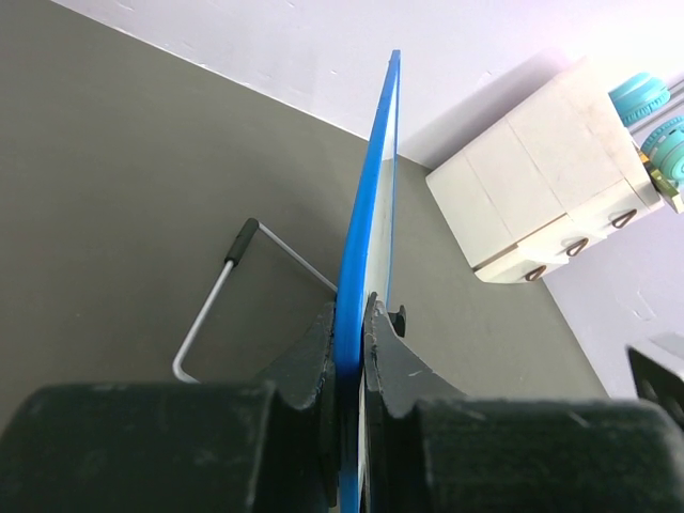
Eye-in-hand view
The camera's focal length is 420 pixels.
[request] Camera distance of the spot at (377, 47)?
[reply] 47.4cm.
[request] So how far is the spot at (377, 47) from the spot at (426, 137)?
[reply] 21.6cm.
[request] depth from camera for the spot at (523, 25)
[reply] 51.6cm.
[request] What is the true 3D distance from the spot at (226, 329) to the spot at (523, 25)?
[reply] 51.1cm.
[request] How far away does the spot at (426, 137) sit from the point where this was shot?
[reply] 66.3cm.
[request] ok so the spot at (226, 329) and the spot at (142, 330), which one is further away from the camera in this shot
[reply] The spot at (226, 329).
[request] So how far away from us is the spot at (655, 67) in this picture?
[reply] 70.2cm.
